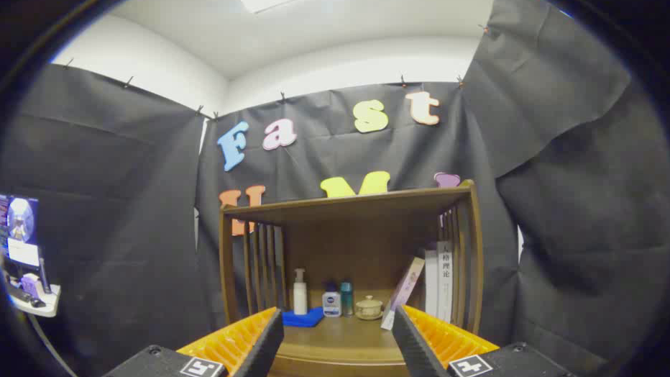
**Question:** Give the 3D distance separating the wooden cabinet at (343, 358) and the blue cloth at (303, 319). A rough figure will do.
**Answer:** It's about 0.25 metres.

**Question:** How distant is the lidded jar at (369, 308) from pixel (204, 170)? A rough figure will do.
**Answer:** Just about 1.36 metres.

**Question:** what is distance of the wooden cabinet at (343, 358) to the camera
A rough figure will do.
**Answer:** 0.35 metres or so.

